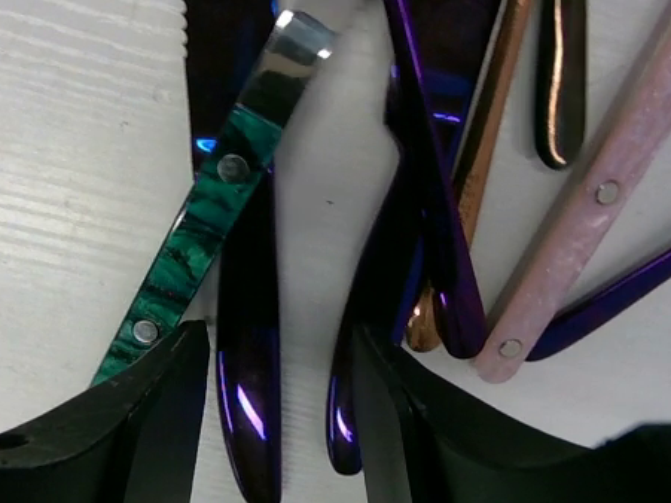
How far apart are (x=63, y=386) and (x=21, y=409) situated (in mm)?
15

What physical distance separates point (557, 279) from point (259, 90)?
0.09 m

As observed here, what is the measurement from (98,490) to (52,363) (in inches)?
3.85

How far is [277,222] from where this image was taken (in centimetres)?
14.3

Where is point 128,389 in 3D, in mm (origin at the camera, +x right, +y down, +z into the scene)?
(-34, 23, 94)

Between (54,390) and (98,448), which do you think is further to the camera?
(54,390)

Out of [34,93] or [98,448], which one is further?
[34,93]

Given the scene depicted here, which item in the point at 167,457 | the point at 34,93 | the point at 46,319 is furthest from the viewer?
the point at 46,319

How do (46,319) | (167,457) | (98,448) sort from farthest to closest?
(46,319)
(167,457)
(98,448)

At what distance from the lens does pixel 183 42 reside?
12.3 centimetres

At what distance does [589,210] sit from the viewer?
0.14 metres

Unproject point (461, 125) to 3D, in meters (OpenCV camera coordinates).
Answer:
(0.028, -0.029, 0.137)

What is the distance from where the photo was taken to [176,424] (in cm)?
11.0

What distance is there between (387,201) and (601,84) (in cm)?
5.5

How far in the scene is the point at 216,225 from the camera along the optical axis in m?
0.13

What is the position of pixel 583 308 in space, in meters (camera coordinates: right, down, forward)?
(0.065, 0.015, 0.161)

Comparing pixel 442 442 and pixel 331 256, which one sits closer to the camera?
pixel 442 442

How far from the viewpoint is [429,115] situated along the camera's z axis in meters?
0.13

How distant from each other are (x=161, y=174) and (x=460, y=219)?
7.2 cm

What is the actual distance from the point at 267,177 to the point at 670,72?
0.295 feet

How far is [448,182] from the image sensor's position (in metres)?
0.14

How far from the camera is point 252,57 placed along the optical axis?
0.405 feet

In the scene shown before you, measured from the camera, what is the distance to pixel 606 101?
141mm
